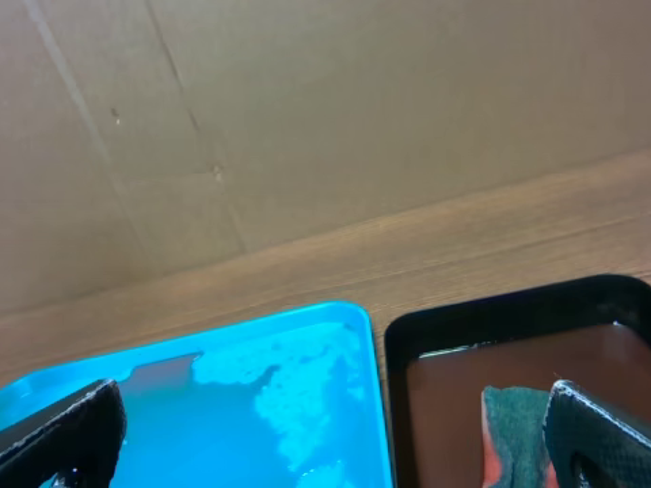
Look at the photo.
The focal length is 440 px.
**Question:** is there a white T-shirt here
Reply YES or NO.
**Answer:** NO.

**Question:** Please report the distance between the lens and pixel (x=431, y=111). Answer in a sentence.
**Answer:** Judging by eye, pixel (x=431, y=111) is 57.7 cm from the camera.

